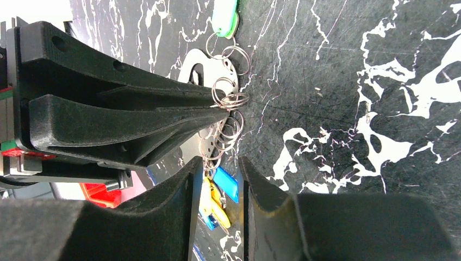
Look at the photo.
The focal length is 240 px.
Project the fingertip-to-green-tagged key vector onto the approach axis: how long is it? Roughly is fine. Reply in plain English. Along where the gripper points, the separation between its tips and the green-tagged key is 9 cm.
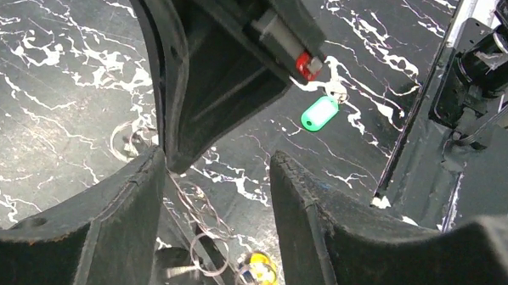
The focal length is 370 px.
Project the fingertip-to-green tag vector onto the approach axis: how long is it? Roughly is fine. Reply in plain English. Along where the gripper points, the separation between its tips and the green tag is 15 cm.
